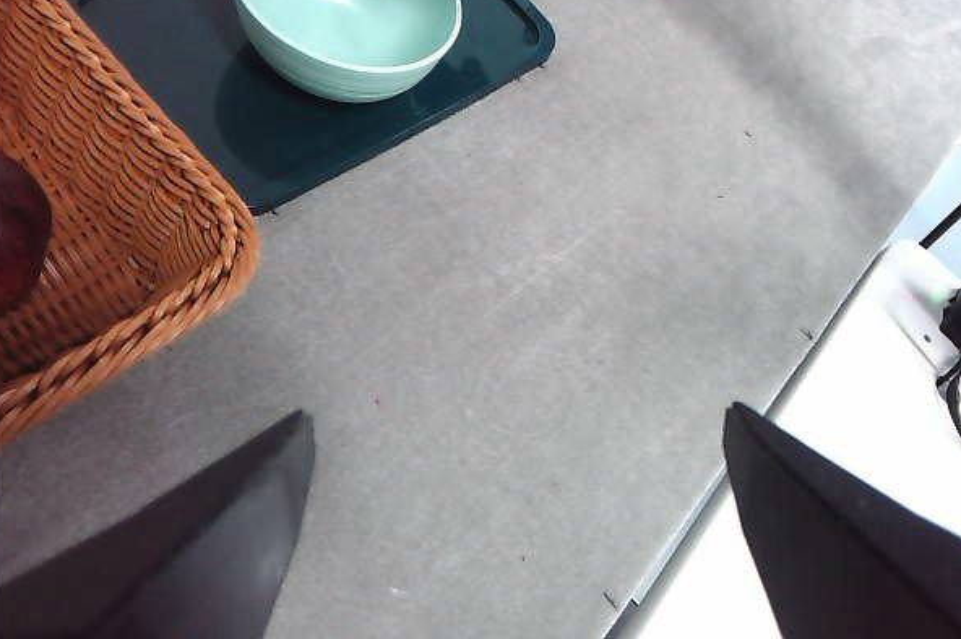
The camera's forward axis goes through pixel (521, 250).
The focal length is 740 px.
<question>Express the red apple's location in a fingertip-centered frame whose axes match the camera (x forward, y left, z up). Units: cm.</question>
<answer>[14.1, 18.0, 4.4]</answer>
